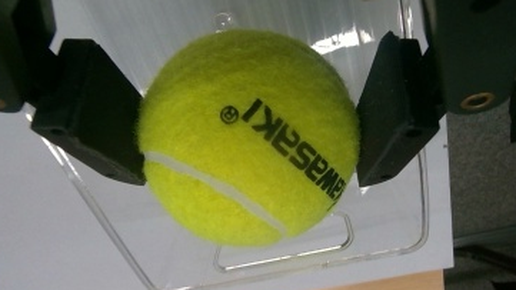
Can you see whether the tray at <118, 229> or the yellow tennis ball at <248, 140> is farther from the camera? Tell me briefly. I'd go with the tray.
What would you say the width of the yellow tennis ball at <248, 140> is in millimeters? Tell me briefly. roughly 67 millimetres
